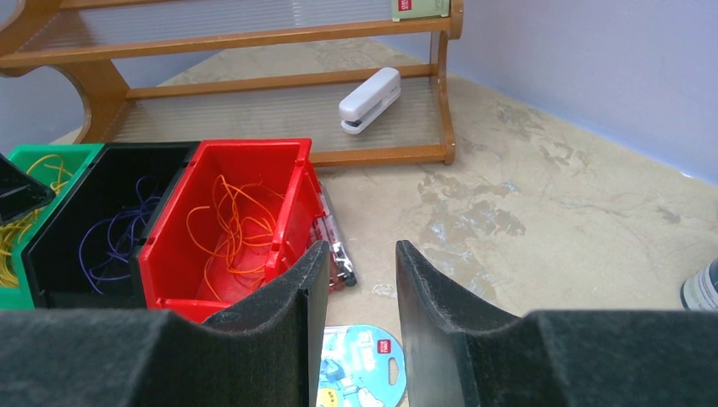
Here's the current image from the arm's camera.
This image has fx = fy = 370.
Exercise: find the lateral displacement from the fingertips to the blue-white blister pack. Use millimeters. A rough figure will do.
3 millimeters left
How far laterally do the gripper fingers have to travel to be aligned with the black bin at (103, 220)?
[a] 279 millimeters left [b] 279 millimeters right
[a] 279 millimeters left
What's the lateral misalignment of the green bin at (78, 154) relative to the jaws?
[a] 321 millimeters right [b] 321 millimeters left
[b] 321 millimeters left
